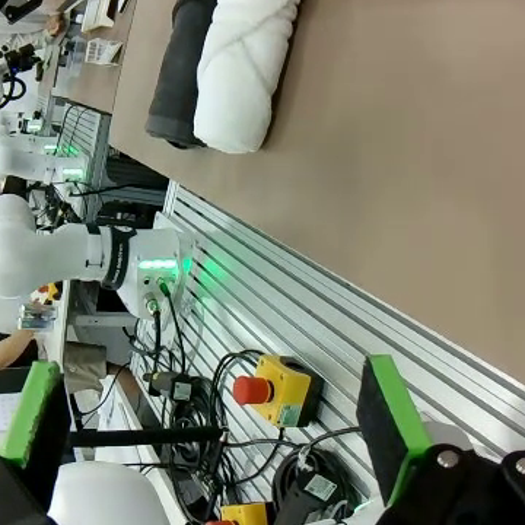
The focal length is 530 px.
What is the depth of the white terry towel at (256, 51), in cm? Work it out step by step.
Actual size ≈ 8.3 cm
Endpoints: (206, 39), (284, 58)
Size in pixels = √((284 - 206)² + (58 - 39)²) = 80 px
Distance from the camera = focal length · actual size / size in pixels = 530 · 8.3 / 80 = 55.0 cm
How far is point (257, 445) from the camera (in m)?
0.774
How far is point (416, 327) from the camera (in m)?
0.536
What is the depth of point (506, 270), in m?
0.295
